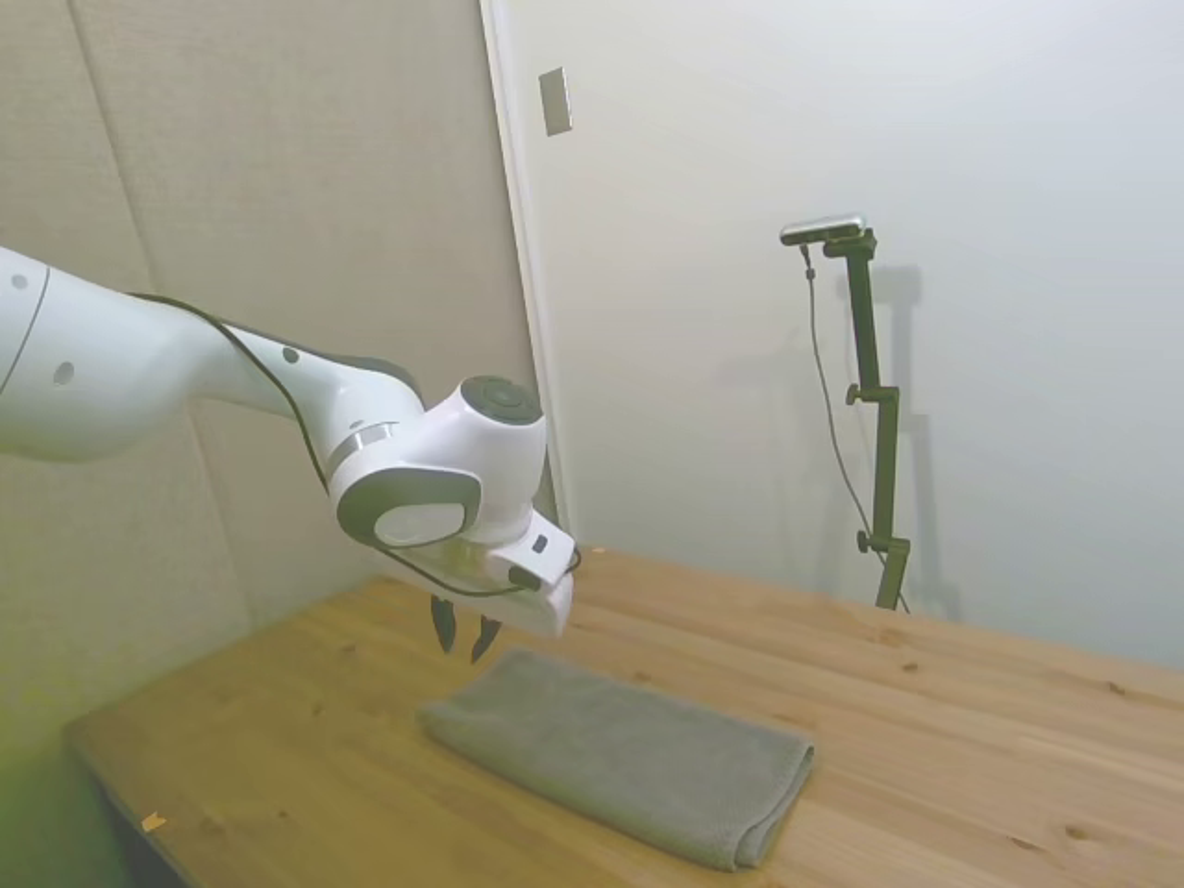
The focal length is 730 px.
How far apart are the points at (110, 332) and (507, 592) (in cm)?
40.3
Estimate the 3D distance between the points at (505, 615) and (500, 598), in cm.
2.2
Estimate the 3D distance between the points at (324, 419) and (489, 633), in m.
0.284
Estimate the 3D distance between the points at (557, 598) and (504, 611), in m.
0.070
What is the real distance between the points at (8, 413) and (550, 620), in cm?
45.0
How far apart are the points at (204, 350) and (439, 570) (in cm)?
30.6
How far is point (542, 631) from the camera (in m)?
0.708
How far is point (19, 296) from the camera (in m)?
0.377
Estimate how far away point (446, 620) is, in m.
0.757
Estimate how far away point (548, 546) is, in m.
0.672
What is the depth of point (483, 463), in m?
0.576
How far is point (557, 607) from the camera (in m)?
0.674
